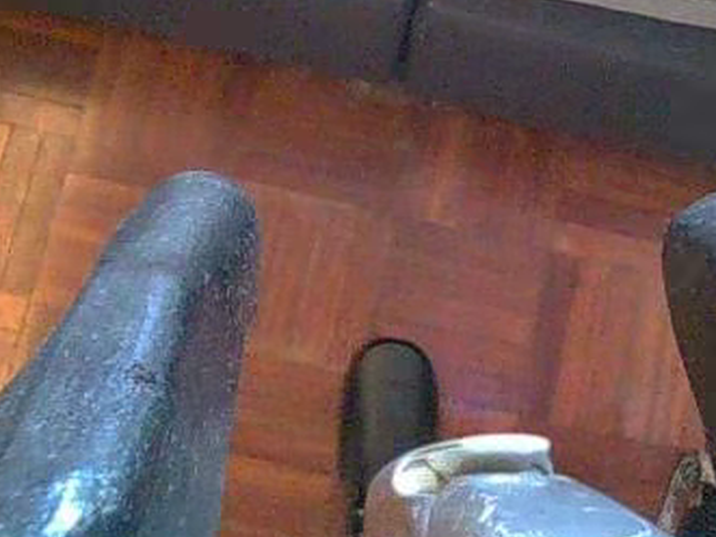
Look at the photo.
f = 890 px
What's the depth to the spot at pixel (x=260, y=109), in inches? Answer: Roughly 27 inches
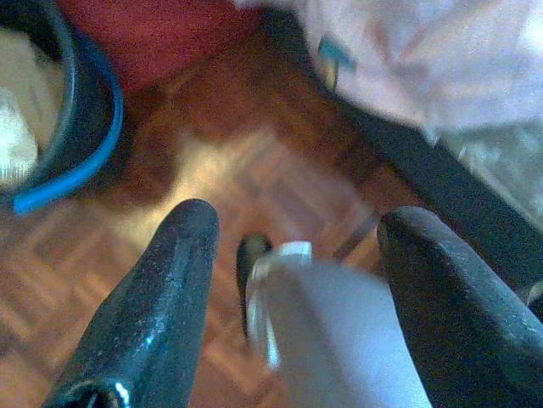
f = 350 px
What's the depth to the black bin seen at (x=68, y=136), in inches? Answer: Roughly 14 inches
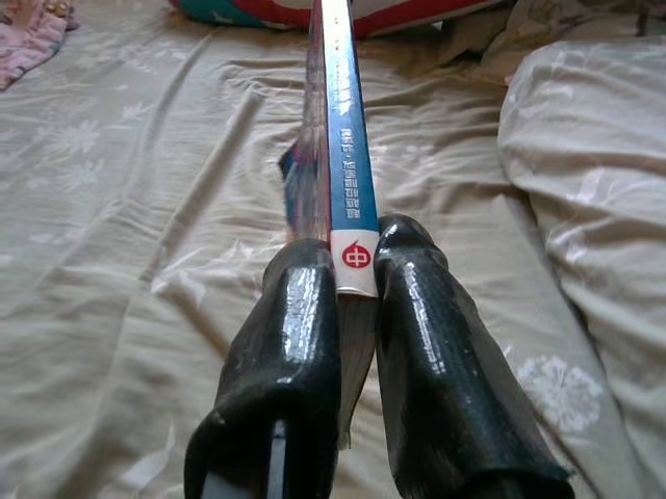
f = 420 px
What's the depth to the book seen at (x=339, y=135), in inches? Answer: Roughly 4 inches
